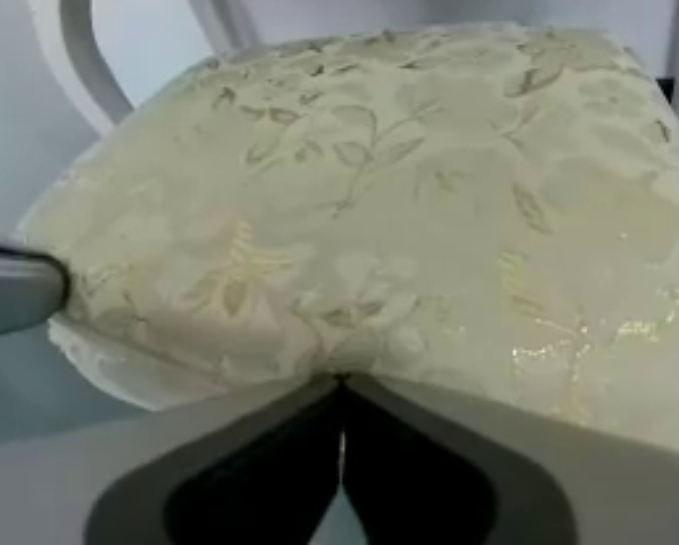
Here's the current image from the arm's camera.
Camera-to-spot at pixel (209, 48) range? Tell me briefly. Somewhere near 82.4cm.
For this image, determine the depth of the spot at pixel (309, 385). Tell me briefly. It's roughly 10.8cm from the lens.
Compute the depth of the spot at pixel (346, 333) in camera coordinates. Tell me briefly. I'd say 12.4cm.
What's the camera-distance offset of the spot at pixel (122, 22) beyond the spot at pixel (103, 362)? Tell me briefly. Looks like 68.2cm.
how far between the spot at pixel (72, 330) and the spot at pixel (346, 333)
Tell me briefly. Roughly 11.4cm in a straight line.
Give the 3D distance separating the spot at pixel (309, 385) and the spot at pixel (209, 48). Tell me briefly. Looks like 95.6cm.
